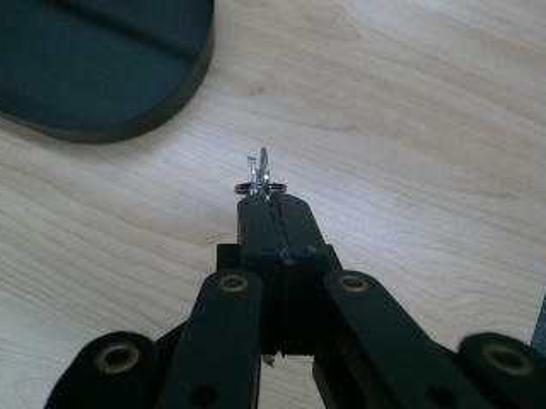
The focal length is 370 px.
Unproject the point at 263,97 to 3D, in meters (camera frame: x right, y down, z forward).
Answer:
(-0.007, -0.069, 0.241)

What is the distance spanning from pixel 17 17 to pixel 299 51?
0.614ft

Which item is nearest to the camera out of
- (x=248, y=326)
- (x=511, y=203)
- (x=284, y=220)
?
(x=248, y=326)

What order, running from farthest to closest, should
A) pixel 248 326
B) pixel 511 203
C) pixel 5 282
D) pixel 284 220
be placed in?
pixel 511 203 → pixel 5 282 → pixel 284 220 → pixel 248 326

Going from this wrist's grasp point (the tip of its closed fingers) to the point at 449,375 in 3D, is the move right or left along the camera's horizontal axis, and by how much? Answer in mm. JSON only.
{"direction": "right", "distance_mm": 25}

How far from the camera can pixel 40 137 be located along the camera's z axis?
22.0 centimetres

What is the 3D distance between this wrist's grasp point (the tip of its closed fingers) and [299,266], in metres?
0.030

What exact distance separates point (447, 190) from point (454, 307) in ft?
0.241

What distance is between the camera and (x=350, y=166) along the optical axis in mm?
242

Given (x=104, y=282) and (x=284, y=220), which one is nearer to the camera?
(x=284, y=220)

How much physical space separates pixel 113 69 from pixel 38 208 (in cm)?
10.1

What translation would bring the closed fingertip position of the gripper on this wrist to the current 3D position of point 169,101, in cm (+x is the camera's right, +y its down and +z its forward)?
(-5.8, -6.6, 9.6)

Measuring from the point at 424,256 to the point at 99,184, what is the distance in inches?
8.12

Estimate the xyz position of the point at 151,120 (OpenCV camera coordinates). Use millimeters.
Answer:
(-72, -50, 213)

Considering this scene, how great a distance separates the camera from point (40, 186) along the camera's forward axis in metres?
0.216

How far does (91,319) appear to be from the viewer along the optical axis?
21.0cm

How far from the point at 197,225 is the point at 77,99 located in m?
0.112

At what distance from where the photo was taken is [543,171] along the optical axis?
0.257 m

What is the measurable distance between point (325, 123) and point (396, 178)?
0.189 ft

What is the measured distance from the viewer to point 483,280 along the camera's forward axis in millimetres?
242

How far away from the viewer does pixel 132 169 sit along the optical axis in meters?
0.224

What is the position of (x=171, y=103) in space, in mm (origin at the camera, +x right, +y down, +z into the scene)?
(-60, -60, 214)

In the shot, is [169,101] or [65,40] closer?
[169,101]

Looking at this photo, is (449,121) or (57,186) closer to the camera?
(57,186)

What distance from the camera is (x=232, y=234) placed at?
227mm

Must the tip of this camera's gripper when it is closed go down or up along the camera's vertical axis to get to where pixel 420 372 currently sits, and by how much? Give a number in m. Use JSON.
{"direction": "down", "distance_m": 0.017}

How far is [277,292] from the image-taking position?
0.281ft
